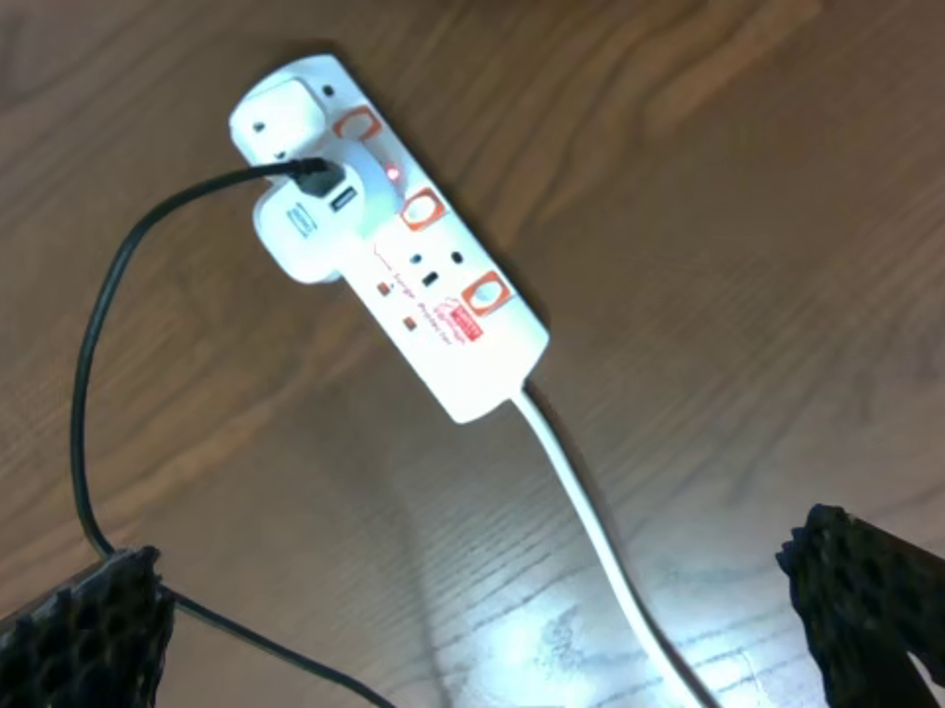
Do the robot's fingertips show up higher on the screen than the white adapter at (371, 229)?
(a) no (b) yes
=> (a)
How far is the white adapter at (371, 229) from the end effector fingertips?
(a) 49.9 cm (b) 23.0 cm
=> (b)
